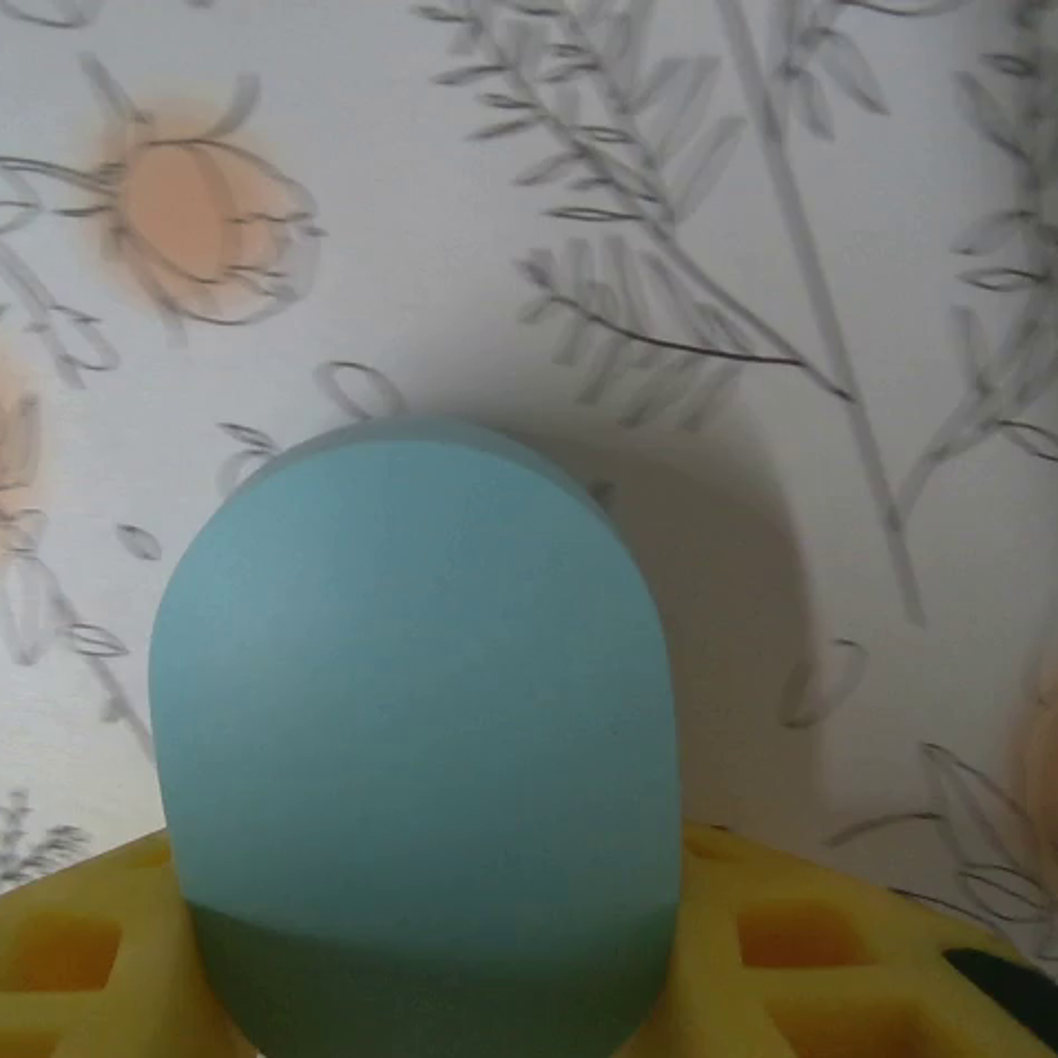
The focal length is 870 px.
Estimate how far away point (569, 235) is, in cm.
8.0
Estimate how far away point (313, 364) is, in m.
0.083
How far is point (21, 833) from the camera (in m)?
0.096
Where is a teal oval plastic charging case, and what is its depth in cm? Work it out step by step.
Pixel: (412, 673)
Endpoints: (158, 741), (673, 741)
Size in pixels = 673 - 158 = 515 px
Physical size ≈ 3.8 cm
Depth = focal length × physical size / size in pixels = 870 × 3.8 / 515 = 6.4 cm
